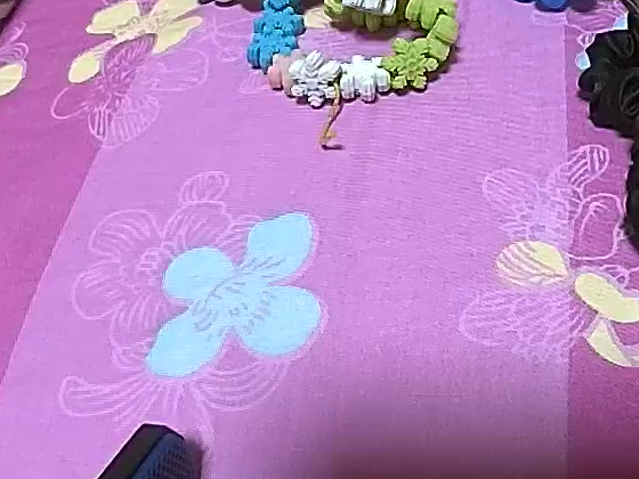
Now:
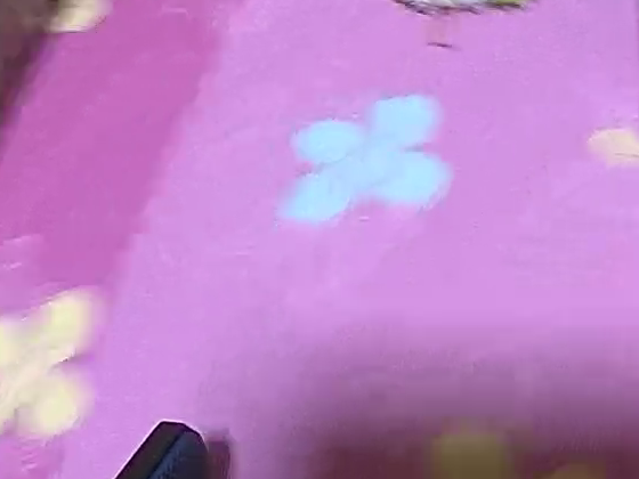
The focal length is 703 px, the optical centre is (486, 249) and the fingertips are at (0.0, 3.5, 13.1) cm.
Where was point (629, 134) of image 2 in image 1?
[546, 246]
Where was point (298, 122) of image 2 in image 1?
[168, 251]
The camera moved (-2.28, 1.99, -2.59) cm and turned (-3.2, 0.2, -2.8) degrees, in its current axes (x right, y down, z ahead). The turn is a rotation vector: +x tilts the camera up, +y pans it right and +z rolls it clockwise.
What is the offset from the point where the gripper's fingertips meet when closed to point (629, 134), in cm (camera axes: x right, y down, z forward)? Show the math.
Same point in image 1: (546, 246)
Lens distortion: small
With the camera's turn undone = (546, 246) rotated by (3.2, -0.2, 2.8) degrees = (545, 210)
Parallax in x = 545 - 629 = -84 px
Pixels from centre = 545 - 486 = 59 px
Depth = (focal length * move right - pixels from centre * move ahead) / parallax = (703 * (-2.28) - 59 * (-2.59)) / (-84) = (-1602.84 - (-152.81)) / (-84) = -1450.03 / (-84) = 17.3 cm
Right of the camera = (x - centre x) * depth / focal length = (629 - 486) * 17.3 / 703 = 3.5 cm
Down from the camera = (y - centre y) * depth / focal length = (134 - 249) * 17.3 / 703 = -2.8 cm
From the fingertips = (right, down, depth) - fingertips = (3.5, -2.8, 17.3) - (0.0, 3.5, 13.1) = (3.5, -6.3, 4.2) cm
Between the fingers? no
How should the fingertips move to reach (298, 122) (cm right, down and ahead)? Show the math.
Same point in image 1: (168, 251)
Lens distortion: too large to triangulate
Depth by eye ~ 16.5 cm
Right of the camera ~ -4.6 cm
Down from the camera ~ -3.1 cm
From the fingertips = (right, down, depth) - fingertips = (-4.6, -3.1, 16.5) - (0.0, 3.5, 13.1) = (-4.6, -6.6, 3.4) cm
Between the fingers? no
